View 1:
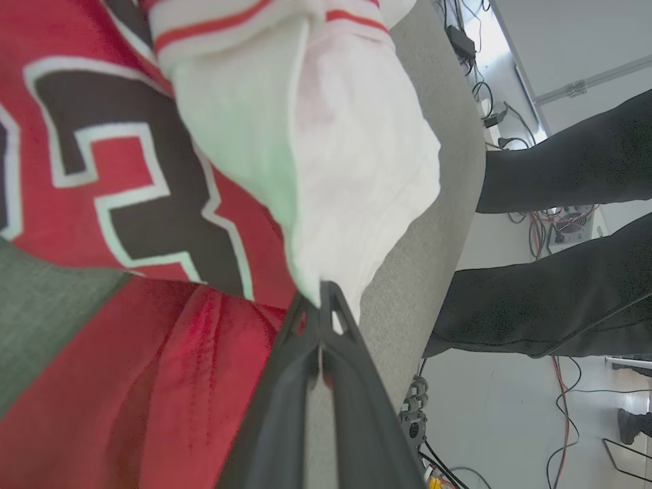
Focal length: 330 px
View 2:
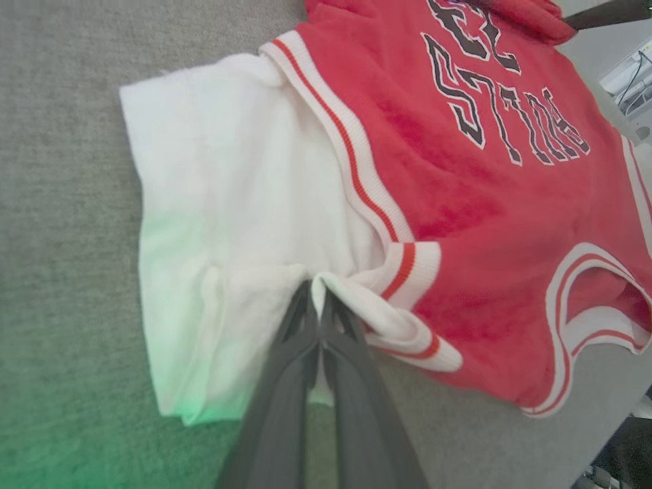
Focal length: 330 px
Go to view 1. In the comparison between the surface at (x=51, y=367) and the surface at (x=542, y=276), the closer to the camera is the surface at (x=51, y=367).
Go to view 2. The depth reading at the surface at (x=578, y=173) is 21.5 centimetres.
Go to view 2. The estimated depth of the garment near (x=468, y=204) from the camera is 13.7 centimetres.
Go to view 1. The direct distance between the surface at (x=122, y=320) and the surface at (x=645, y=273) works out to 54.3 centimetres.
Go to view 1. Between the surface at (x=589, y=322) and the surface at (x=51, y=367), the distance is 55.6 centimetres.
